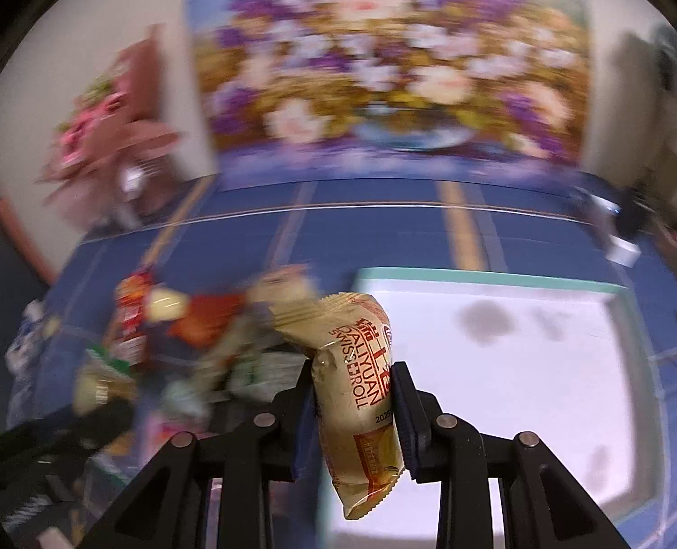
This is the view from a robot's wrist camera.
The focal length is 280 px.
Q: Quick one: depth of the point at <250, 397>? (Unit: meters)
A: 0.187
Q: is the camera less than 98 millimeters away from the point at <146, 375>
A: No
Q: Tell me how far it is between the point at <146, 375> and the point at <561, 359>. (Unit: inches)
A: 16.1
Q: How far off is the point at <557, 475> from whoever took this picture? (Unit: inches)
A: 1.6
